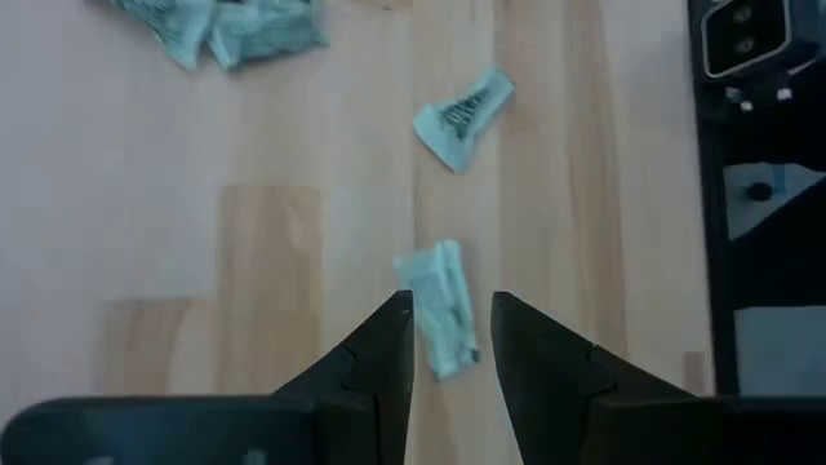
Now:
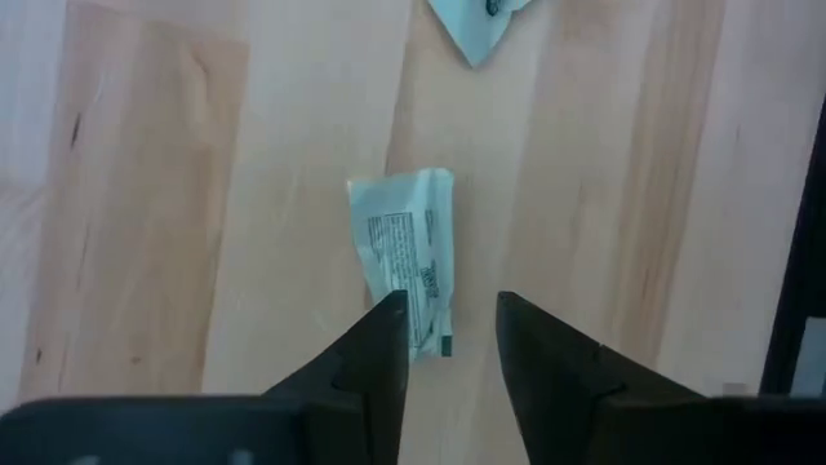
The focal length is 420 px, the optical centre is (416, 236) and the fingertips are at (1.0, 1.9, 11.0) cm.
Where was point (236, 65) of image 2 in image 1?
[315, 203]
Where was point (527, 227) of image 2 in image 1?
[513, 267]
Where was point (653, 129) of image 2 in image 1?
[583, 186]
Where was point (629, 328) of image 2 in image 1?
[601, 331]
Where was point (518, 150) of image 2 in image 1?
[496, 217]
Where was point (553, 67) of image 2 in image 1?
[507, 160]
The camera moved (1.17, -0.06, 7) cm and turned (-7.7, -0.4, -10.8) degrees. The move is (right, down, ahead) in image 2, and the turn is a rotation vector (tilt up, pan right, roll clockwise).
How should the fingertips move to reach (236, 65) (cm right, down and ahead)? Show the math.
In image 1: (315, 203)
Lens distortion: small
With the camera's turn undone = (315, 203) rotated by (7.7, 0.4, 10.8) degrees = (329, 127)
Parallax in x = 329 - 236 = 93 px
Pixels from centre = 329 - 416 = -87 px
Depth = (focal length * move right - pixels from centre * move ahead) / parallax = (420 * 1.17 - (-87) * 7) / 93 = (491.4 - (-609)) / 93 = 1100.4 / 93 = 11.8 cm
Right of the camera = (x - centre x) * depth / focal length = (236 - 416) * 11.8 / 420 = -5.1 cm
Down from the camera = (y - centre y) * depth / focal length = (65 - 236) * 11.8 / 420 = -4.8 cm
Offset = (right, down, depth) - fingertips = (-5.1, -4.8, 11.8) - (1.0, 1.9, 11.0) = (-6.1, -6.7, 0.8) cm
Between the fingers? no
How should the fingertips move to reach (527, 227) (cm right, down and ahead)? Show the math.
In image 1: (513, 267)
Lens distortion: small, but the point shifts too little to triangulate reliably
Estimated depth: about 14.6 cm
Right of the camera = (x - centre x) * depth / focal length = (527 - 416) * 14.6 / 420 = 3.9 cm
Down from the camera = (y - centre y) * depth / focal length = (227 - 236) * 14.6 / 420 = -0.3 cm
Offset = (right, down, depth) - fingertips = (3.9, -0.3, 14.6) - (1.0, 1.9, 11.0) = (2.9, -2.2, 3.6) cm
Between the fingers? no
